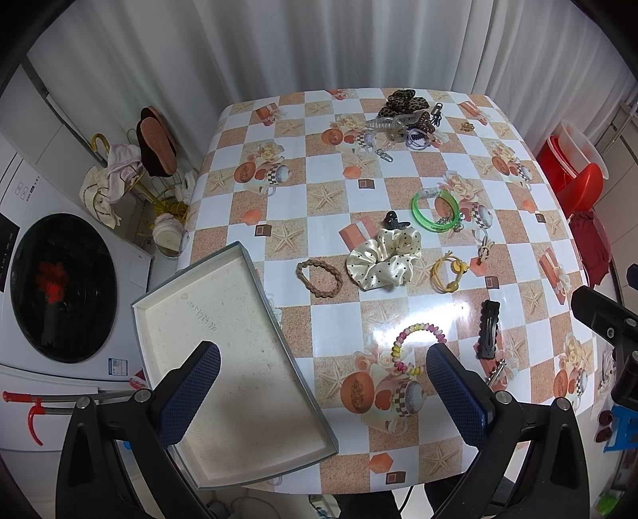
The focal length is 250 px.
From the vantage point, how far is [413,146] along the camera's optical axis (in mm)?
400

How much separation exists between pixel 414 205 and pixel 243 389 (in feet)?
1.163

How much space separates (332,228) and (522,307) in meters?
0.322

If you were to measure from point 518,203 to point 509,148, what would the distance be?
0.550 feet

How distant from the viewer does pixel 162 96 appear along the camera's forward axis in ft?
1.720

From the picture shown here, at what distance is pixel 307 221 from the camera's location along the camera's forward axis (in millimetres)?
360

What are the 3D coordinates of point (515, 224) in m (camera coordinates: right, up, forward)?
(0.340, 0.086, 0.329)

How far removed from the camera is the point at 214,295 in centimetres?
32.5

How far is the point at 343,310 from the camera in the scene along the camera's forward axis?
0.312 meters

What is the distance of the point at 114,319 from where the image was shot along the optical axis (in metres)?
0.693

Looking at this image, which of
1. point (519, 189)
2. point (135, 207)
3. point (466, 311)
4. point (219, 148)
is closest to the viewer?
point (466, 311)

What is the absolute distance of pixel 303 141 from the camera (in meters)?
0.424

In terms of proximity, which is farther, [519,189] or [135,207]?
[135,207]

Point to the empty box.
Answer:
(223, 359)

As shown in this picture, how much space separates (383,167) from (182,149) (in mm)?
838

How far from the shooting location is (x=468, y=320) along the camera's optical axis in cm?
28.9

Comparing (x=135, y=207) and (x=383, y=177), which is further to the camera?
(x=135, y=207)

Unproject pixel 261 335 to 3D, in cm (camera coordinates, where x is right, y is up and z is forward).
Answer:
(-7.8, -8.0, 30.4)
